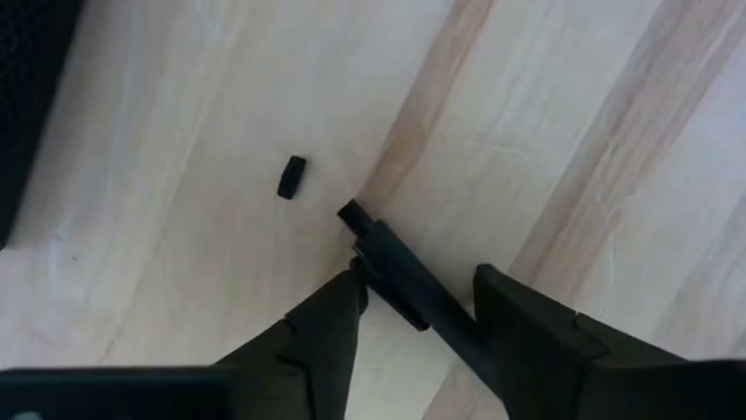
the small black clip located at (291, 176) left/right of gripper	Left.
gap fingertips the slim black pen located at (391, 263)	1.3 cm.
